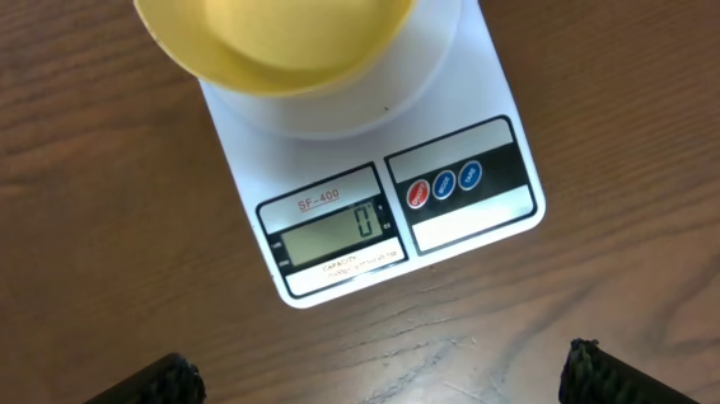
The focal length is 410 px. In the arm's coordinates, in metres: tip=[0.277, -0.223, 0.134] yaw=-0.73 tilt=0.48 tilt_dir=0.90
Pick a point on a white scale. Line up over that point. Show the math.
White scale: at (383, 167)
Spot straight below the gripper: (385, 293)
Offset right in the picture ~ -0.001 m
Offset up in the picture ~ 0.069 m
Picture right, in the arm's axes = (cos(yaw), sin(yaw)) = (cos(-0.73), sin(-0.73)) = (0.745, -0.667)
Picture up, in the arm's axes = (-sin(yaw), cos(yaw)) = (0.667, 0.745)
Move = offset right * picture right + offset up * picture up = -0.001 * (0.745, -0.667) + 0.069 * (0.667, 0.745) = (0.045, 0.052) m
New position = tip + move = (0.277, -0.223) + (0.045, 0.052) = (0.322, -0.171) m
Distance to move = sqrt(0.045**2 + 0.052**2) = 0.069 m
Lined up before the move (within 0.02 m)? 0.069 >= 0.02, so no
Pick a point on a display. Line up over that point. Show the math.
Display: at (318, 239)
Spot straight below the gripper: (385, 293)
Offset right in the picture ~ -0.036 m
Offset up in the picture ~ 0.031 m
Picture right, in the arm's axes = (cos(yaw), sin(yaw)) = (cos(-0.73), sin(-0.73)) = (0.745, -0.667)
Picture up, in the arm's axes = (-sin(yaw), cos(yaw)) = (0.667, 0.745)
Move = offset right * picture right + offset up * picture up = -0.036 * (0.745, -0.667) + 0.031 * (0.667, 0.745) = (-0.006, 0.047) m
New position = tip + move = (0.277, -0.223) + (-0.006, 0.047) = (0.271, -0.176) m
Distance to move = sqrt((-0.006)**2 + 0.047**2) = 0.047 m
Lined up before the move (within 0.02 m)? 0.047 >= 0.02, so no
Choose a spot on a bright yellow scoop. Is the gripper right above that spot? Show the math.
Bright yellow scoop: at (281, 48)
Spot straight below the gripper: (385, 293)
Offset right in the picture ~ -0.051 m
Offset up in the picture ~ 0.123 m
Picture right, in the arm's axes = (cos(yaw), sin(yaw)) = (cos(-0.73), sin(-0.73)) = (0.745, -0.667)
Picture up, in the arm's axes = (-sin(yaw), cos(yaw)) = (0.667, 0.745)
Move = offset right * picture right + offset up * picture up = -0.051 * (0.745, -0.667) + 0.123 * (0.667, 0.745) = (0.044, 0.126) m
New position = tip + move = (0.277, -0.223) + (0.044, 0.126) = (0.321, -0.097) m
Distance to move = sqrt(0.044**2 + 0.126**2) = 0.133 m
Lined up (within 0.02 m)? 0.133 >= 0.02, so no
